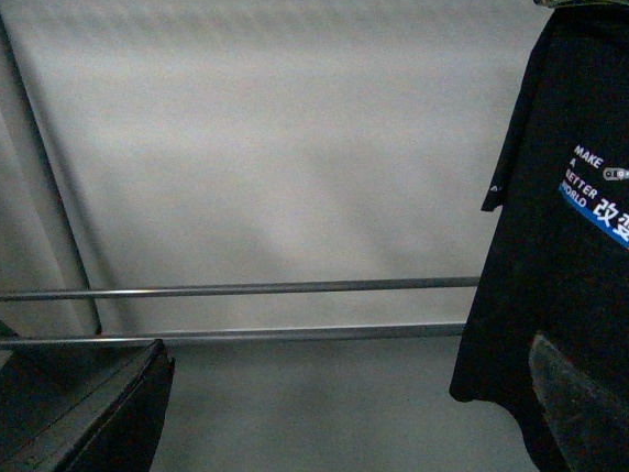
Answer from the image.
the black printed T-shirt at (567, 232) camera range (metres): 0.621
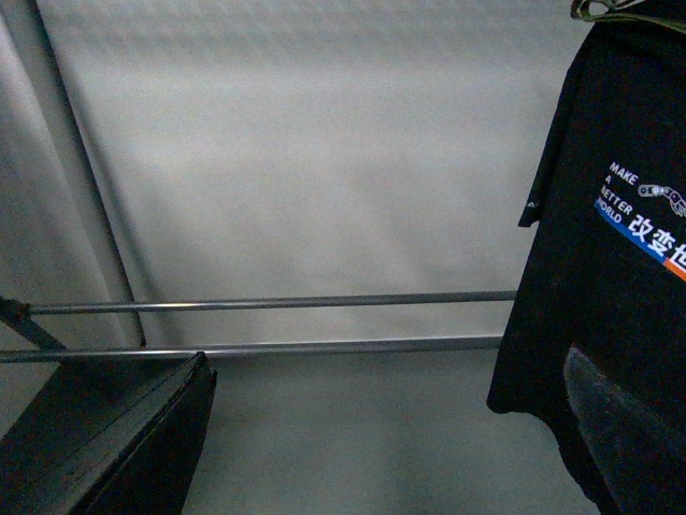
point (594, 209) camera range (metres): 0.616
